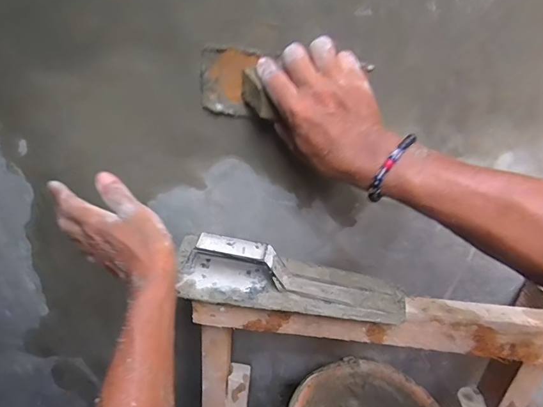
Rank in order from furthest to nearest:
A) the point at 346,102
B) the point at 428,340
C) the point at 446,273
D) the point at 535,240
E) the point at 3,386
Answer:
the point at 3,386 → the point at 446,273 → the point at 428,340 → the point at 346,102 → the point at 535,240

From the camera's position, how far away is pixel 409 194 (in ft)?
1.129

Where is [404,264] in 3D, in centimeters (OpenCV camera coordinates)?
(18.4, 8.6, 56.1)

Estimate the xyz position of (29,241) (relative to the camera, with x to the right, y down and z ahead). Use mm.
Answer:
(-378, 59, 594)

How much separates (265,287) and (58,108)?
324 millimetres

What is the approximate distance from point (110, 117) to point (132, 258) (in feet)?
0.657

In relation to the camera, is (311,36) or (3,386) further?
(3,386)

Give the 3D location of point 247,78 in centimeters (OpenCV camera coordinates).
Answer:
(-2.5, -12.3, 40.4)

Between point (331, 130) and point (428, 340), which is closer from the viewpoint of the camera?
point (331, 130)

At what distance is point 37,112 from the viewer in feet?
1.516

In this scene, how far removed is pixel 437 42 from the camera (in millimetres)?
384

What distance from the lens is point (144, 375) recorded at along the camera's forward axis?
0.943ft

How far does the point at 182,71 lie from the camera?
1.372 feet

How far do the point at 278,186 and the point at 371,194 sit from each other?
0.156 metres

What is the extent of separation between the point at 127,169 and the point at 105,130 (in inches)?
2.13

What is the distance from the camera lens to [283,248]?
0.560 metres

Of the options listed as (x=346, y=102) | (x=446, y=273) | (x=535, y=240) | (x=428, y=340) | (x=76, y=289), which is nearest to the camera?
(x=535, y=240)

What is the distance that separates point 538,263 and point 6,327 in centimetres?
92.8

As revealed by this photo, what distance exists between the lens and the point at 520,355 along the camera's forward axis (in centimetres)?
49.9

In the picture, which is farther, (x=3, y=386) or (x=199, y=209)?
(x=3, y=386)

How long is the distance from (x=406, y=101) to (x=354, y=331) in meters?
0.279

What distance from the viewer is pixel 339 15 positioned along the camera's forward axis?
37.5cm

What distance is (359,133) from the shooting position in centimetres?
35.8
